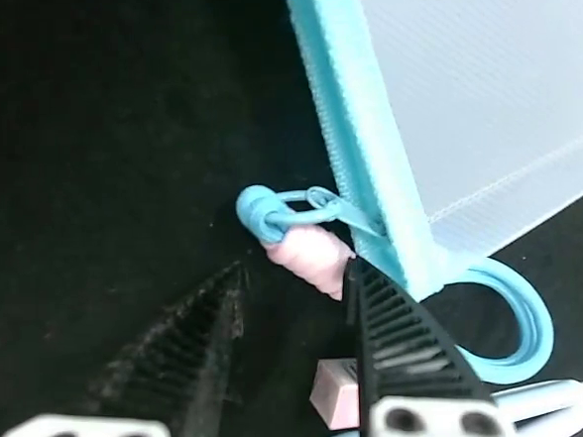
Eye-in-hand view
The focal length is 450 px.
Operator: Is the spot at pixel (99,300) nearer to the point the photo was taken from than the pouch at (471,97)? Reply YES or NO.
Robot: YES
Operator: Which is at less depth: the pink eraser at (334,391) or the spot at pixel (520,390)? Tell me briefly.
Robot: The pink eraser at (334,391) is in front.
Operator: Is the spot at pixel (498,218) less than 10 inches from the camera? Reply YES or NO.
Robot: YES
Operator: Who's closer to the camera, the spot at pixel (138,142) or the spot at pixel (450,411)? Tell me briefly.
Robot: the spot at pixel (450,411)
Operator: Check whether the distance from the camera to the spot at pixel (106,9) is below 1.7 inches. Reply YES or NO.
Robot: NO
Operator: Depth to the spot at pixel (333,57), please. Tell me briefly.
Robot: It's roughly 3.8 inches from the lens.
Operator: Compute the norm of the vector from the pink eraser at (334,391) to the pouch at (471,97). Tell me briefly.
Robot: It comes to 4.1 inches.
